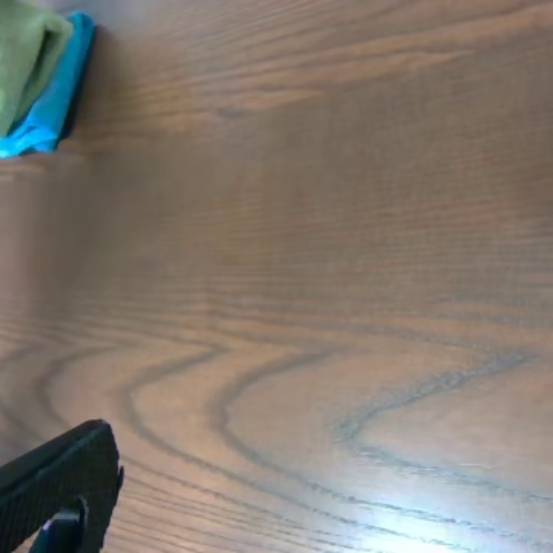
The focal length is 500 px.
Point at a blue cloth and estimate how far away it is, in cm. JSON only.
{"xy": [34, 137], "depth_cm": 50.2}
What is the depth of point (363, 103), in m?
0.33
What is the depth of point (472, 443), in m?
0.24
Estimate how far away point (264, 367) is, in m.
0.31
